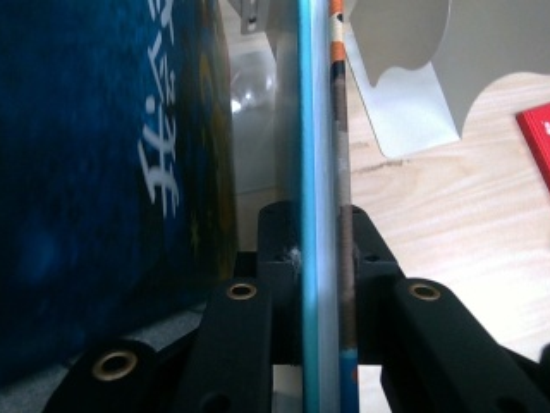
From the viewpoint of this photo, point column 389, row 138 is 36.1 centimetres away.
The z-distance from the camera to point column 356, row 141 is 35.7 centimetres.
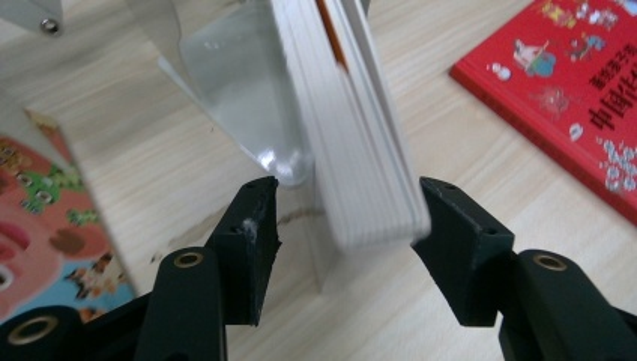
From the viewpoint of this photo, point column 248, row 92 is 21.4 centimetres away.
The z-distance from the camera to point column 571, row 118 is 20.7 centimetres.
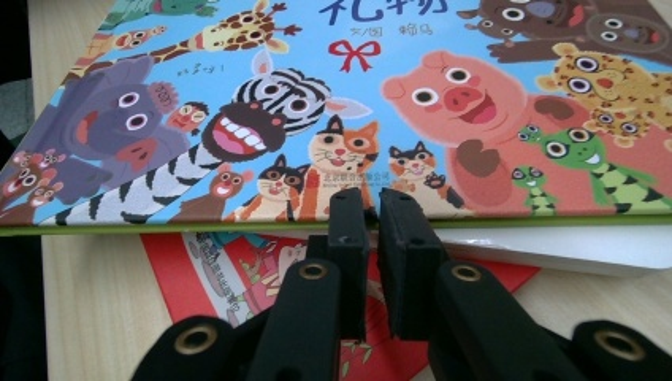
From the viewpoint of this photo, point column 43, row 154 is 16.8 centimetres away.
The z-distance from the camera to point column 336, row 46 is 19.1 centimetres.
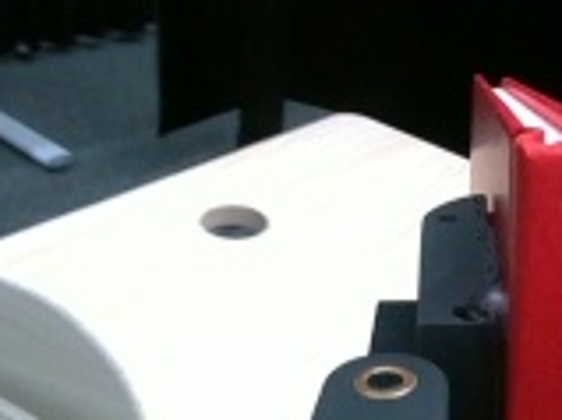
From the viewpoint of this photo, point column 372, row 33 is 181.5 centimetres away.
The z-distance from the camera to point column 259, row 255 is 57.5 centimetres.
